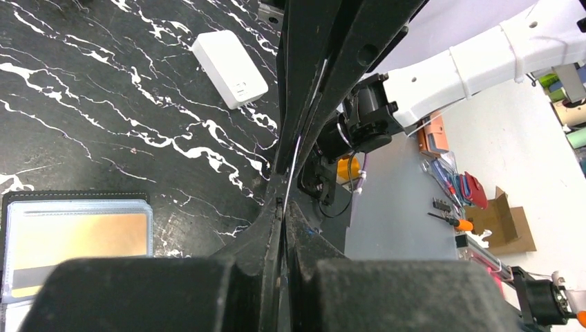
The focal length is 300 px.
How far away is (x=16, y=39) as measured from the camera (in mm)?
269

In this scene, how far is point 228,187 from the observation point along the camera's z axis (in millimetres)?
360

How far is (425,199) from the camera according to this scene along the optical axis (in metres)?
0.694

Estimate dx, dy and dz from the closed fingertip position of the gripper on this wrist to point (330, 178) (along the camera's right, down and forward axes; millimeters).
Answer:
(71, -3, 327)

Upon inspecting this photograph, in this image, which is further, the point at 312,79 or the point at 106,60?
the point at 106,60

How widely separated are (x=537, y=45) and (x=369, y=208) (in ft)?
1.061

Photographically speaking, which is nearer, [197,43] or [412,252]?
[197,43]

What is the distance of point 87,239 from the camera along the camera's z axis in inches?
9.08

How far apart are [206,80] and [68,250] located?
0.257 metres

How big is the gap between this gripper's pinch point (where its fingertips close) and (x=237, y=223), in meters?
0.214

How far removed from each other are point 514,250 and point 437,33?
1.793 metres

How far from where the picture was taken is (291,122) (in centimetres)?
14.9

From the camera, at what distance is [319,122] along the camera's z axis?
0.149m

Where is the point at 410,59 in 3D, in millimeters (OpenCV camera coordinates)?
(274, -245, 664)

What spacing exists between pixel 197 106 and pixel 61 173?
0.166m

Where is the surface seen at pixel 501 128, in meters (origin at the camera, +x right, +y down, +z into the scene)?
(1.694, -0.321, 2.341)

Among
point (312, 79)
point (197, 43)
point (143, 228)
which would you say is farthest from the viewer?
point (197, 43)

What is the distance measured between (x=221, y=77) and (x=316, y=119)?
280mm

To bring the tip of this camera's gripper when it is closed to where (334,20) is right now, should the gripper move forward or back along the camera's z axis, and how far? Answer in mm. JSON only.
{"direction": "back", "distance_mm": 31}

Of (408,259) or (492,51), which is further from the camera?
(408,259)

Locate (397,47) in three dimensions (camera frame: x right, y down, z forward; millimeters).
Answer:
(240, -264, 647)

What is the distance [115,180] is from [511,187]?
97.02 inches

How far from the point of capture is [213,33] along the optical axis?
407 mm

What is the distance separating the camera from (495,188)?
209.3 cm

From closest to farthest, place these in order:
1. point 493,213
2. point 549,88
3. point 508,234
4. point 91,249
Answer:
point 91,249 → point 508,234 → point 493,213 → point 549,88

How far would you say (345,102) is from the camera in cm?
43.1

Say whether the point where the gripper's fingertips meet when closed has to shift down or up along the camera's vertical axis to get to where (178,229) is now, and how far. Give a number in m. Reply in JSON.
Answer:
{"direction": "down", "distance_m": 0.044}
